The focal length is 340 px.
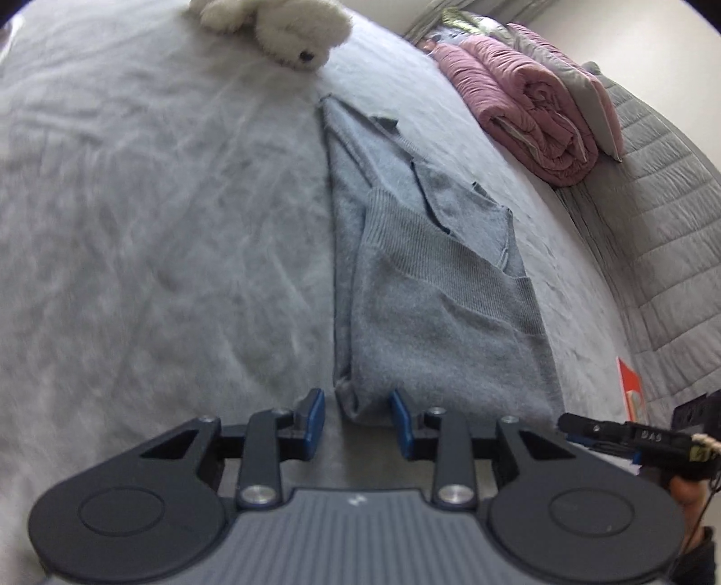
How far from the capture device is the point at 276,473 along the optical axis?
0.07 meters

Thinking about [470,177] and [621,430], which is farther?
[470,177]

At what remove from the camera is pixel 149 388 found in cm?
12.6

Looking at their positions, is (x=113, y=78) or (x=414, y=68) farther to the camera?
(x=414, y=68)

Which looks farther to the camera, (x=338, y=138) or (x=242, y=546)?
(x=338, y=138)

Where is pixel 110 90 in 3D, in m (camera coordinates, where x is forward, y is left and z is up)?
(0.171, 0.201, 0.186)

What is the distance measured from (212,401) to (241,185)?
0.483 feet

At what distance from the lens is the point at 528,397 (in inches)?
9.93

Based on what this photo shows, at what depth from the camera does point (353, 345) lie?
17.7 cm

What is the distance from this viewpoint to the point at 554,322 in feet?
1.41

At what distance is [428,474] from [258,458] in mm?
147

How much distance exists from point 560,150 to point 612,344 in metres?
0.71

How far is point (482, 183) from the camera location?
0.53 meters

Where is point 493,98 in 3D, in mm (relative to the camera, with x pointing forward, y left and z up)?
(803, -416, 665)

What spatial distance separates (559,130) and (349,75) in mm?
812

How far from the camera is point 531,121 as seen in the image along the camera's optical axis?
82.3 cm

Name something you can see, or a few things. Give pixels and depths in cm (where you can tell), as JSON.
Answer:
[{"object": "white plush dog", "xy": [288, 27]}, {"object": "rolled pink duvet", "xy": [527, 121], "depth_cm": 82.3}, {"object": "grey bed sheet", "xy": [134, 224], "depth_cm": 15.1}, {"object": "grey knit sweater", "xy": [432, 288], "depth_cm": 24.6}, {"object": "orange card", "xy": [631, 383], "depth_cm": 60.6}]

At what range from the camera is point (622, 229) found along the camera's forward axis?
2.742 ft
